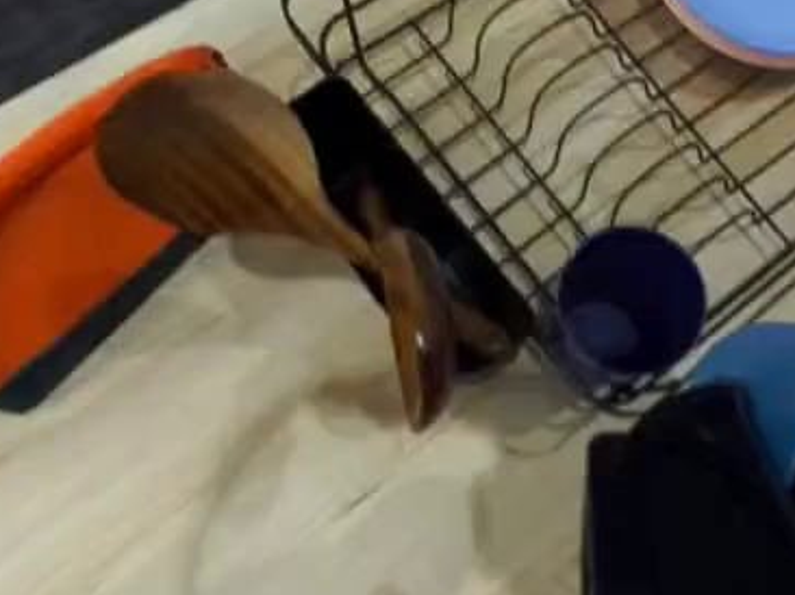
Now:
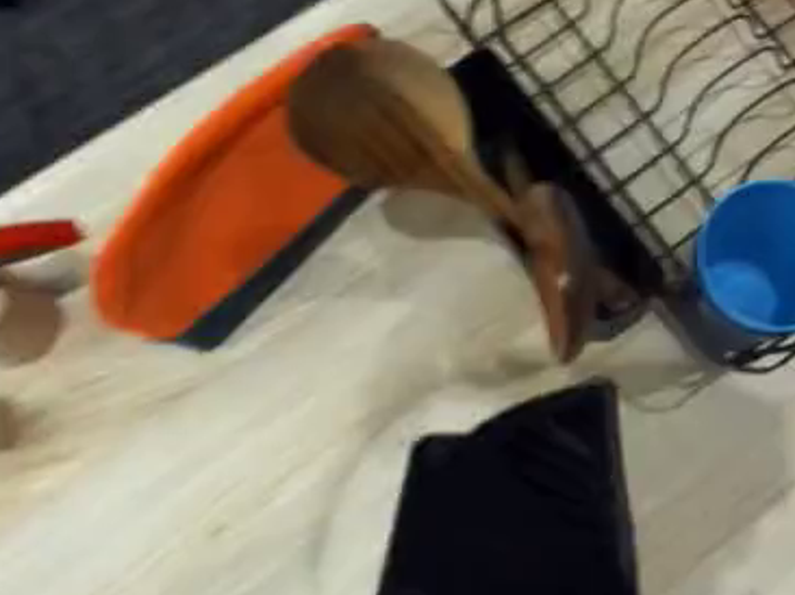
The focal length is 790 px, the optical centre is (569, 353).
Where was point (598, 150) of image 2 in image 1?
[465, 183]
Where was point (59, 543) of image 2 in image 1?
out of view
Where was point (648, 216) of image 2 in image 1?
[518, 251]
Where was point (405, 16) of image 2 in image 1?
[256, 35]
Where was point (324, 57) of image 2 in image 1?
[140, 92]
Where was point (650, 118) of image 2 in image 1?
[519, 149]
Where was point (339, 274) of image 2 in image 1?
[181, 321]
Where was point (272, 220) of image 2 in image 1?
[96, 264]
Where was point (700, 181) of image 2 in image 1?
[571, 214]
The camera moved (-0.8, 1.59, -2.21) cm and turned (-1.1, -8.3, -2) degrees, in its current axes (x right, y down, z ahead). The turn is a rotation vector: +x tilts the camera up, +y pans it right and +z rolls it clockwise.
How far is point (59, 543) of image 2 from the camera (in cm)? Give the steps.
Match in image 1: out of view, so can't triangulate
Depth by eye ≈ 47.5 cm
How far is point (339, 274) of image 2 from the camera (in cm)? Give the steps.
Match in image 1: (181, 321)
Lens distortion: small
Corrected for the turn = (181, 321) rotated by (1.1, 8.3, 2) degrees = (316, 297)
Parallax in x = 316 - 339 = -23 px
Pixels from centre = 316 - 569 = -253 px
Depth = (focal length · move right - pixels from centre · move ahead) / parallax = (790 · (-0.8) - (-253) · (-2.21)) / (-23) = (-632 - 559.13) / (-23) = -1191.13 / (-23) = 51.8 cm
